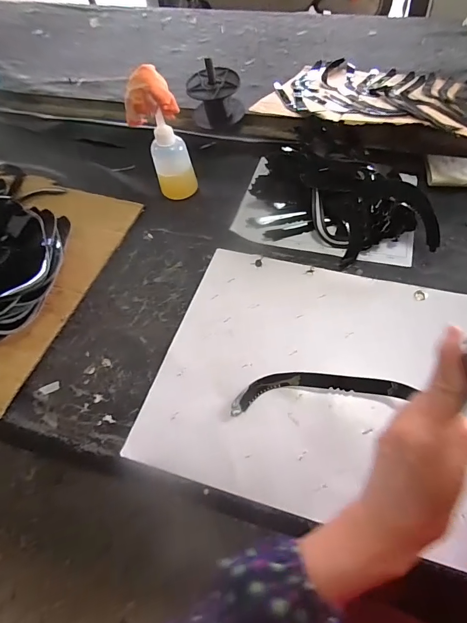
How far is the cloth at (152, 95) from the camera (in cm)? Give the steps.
Opposite edges: (143, 64), (143, 124)
Physical size ≈ 8.7 cm
Size in pixels = 124 - 64 = 60 px
Focal length ≈ 370 px
Distance = focal length × physical size / size in pixels = 370 × 8.7 / 60 = 53.6 cm
